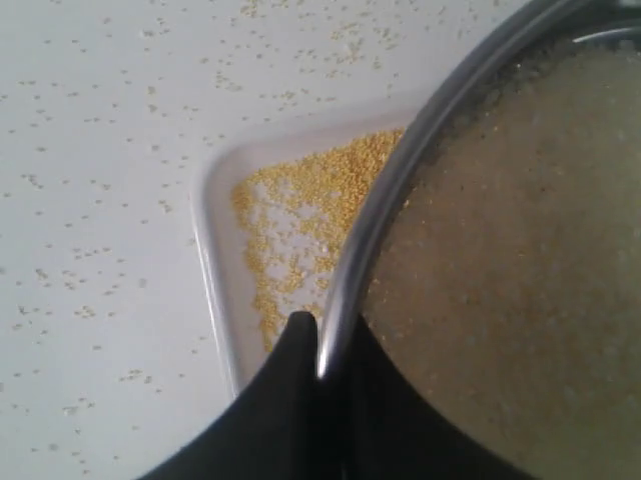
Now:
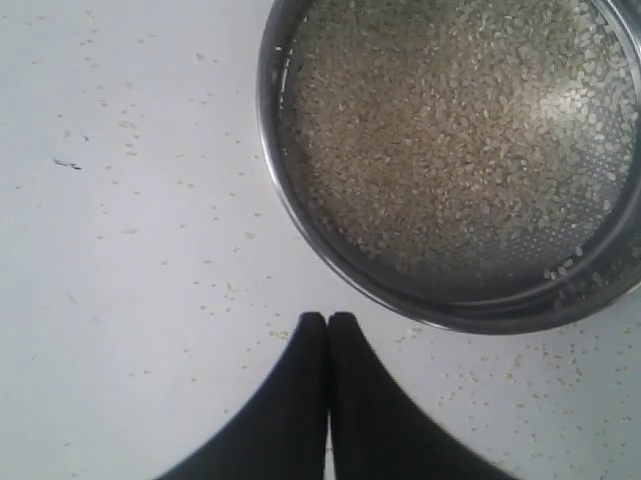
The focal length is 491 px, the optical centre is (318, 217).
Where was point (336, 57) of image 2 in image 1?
out of view
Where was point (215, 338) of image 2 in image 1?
out of view
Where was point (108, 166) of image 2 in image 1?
out of view
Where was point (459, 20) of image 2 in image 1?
out of view
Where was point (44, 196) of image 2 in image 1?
out of view
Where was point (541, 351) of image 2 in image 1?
out of view
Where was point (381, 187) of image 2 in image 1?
out of view
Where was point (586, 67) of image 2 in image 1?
out of view
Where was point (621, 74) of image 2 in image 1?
out of view
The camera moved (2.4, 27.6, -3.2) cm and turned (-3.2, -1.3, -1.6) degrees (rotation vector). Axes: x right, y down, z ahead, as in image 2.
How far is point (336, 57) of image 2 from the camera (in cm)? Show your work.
In image 1: out of view, so can't triangulate
Depth ≈ 25.0 cm
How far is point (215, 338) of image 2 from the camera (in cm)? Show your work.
In image 1: out of view, so can't triangulate
Depth ≈ 25.5 cm
